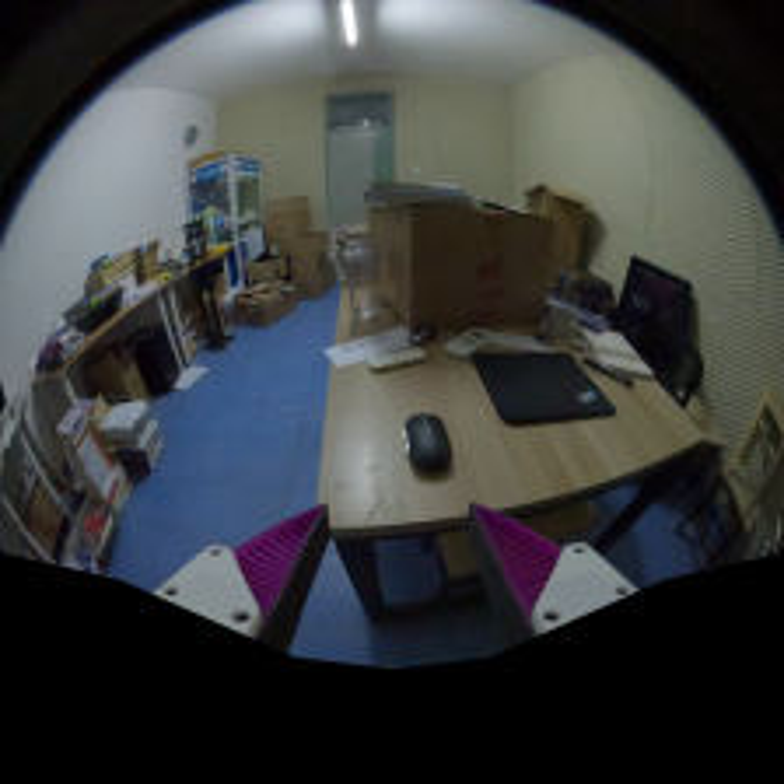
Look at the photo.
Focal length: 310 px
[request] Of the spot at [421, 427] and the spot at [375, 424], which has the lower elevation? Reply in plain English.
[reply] Of the spot at [421, 427] and the spot at [375, 424], the spot at [375, 424] is lower.
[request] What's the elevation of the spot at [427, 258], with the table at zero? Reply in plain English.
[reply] The spot at [427, 258] is 17.4 centimetres above the table.
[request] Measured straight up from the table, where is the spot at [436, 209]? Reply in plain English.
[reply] The spot at [436, 209] is 28.8 centimetres above the table.
